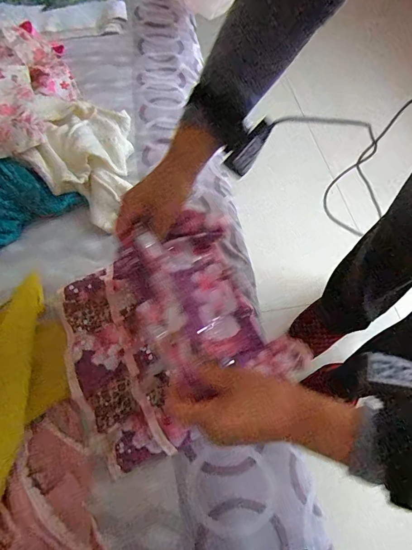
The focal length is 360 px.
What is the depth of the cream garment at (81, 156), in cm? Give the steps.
Opposite edges: (14, 154), (123, 194)
Actual size ≈ 19.1 cm
Apparent size = √((123 - 14)² + (194 - 154)²) = 116 px
Depth = focal length × actual size / apparent size = 360 × 19.1 / 116 = 59.3 cm
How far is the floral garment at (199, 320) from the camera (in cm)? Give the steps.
Opposite edges: (109, 467), (301, 345)
Actual size ≈ 26.8 cm
Apparent size = √((301 - 109)² + (467 - 345)²) = 227 px
Depth = focal length × actual size / apparent size = 360 × 26.8 / 227 = 42.5 cm
